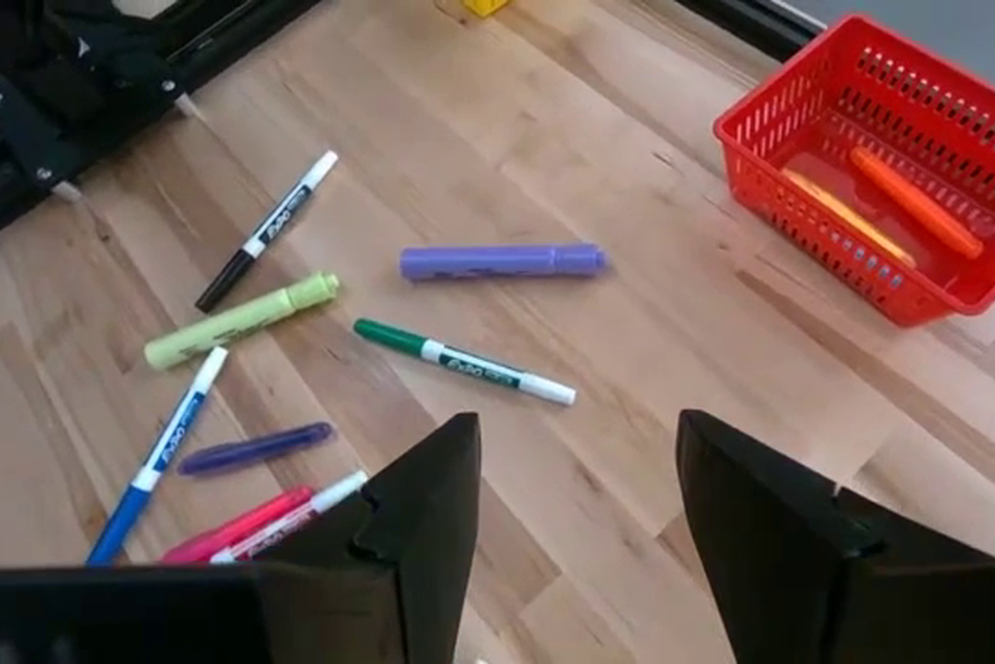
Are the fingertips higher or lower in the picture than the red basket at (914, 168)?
lower

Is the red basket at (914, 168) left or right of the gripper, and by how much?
right by 21.4 cm

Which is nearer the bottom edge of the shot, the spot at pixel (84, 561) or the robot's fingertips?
the spot at pixel (84, 561)

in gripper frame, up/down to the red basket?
up by 2.3 cm

